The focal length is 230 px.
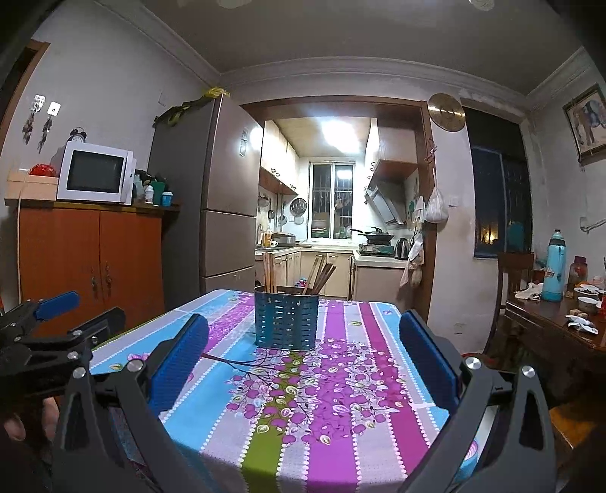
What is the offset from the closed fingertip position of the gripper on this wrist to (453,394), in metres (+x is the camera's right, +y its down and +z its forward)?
(0.052, 0.014, -0.072)

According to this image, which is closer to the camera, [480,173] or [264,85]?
[480,173]

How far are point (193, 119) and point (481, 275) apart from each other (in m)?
2.303

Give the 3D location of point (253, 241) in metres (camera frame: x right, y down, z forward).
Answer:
(-0.354, -0.071, 1.592)

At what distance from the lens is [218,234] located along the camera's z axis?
1.197m

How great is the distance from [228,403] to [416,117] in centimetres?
217.5

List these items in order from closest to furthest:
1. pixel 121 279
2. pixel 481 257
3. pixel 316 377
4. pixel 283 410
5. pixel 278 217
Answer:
pixel 283 410 → pixel 316 377 → pixel 121 279 → pixel 481 257 → pixel 278 217

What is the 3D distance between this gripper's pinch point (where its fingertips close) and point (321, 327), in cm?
55.5

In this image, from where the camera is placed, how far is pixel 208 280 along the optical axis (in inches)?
44.65

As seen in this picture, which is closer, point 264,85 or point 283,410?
point 283,410

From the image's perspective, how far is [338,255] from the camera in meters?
3.372

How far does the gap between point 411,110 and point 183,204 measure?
183.3 cm

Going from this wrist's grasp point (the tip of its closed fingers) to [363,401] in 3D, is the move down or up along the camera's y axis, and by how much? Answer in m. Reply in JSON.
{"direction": "down", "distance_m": 0.217}

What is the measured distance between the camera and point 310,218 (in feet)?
13.066

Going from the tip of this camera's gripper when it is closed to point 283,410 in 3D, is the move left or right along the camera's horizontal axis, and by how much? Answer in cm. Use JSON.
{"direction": "left", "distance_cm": 3.4}

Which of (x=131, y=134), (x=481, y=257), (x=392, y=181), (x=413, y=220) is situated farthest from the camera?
(x=392, y=181)

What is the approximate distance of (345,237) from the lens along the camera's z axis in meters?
3.907

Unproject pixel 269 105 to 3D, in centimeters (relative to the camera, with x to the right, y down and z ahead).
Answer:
(-29.6, -122.7, 167.3)

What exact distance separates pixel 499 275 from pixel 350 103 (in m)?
1.850

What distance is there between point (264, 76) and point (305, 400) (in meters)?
2.264

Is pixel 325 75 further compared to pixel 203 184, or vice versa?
pixel 325 75

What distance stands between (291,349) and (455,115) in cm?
201.1

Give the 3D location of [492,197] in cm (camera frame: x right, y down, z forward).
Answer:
(157.8, -45.0, 143.5)

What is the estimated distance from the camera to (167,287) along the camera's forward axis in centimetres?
119.3

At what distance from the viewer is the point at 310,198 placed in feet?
12.985

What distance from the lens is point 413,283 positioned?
5.239 ft

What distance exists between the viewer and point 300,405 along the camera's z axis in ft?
1.045
